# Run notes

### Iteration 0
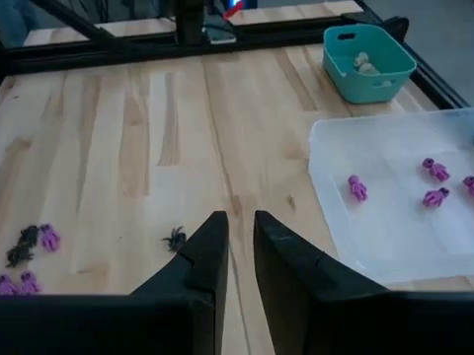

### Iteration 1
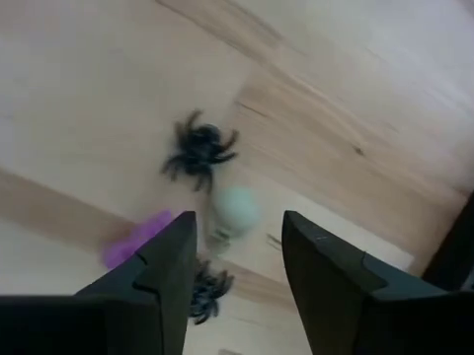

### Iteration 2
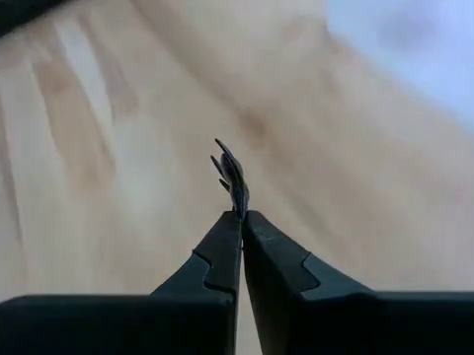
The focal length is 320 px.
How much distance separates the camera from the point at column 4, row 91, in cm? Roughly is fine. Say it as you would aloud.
thirty-four centimetres
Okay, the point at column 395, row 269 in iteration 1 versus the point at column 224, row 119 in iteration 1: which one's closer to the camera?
the point at column 395, row 269 in iteration 1
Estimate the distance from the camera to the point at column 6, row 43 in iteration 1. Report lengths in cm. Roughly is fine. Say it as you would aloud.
eleven centimetres
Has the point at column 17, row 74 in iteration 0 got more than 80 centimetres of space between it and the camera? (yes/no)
no
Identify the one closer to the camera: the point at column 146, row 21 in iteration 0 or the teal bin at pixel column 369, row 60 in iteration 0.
the teal bin at pixel column 369, row 60 in iteration 0
